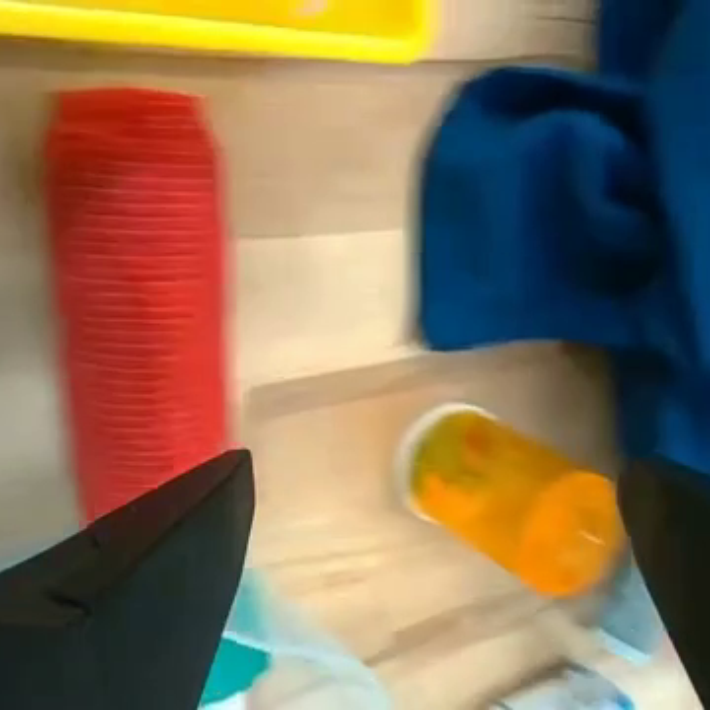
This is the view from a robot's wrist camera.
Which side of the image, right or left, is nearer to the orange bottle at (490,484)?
Right.
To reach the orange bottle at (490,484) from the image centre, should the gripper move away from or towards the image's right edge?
Towards.
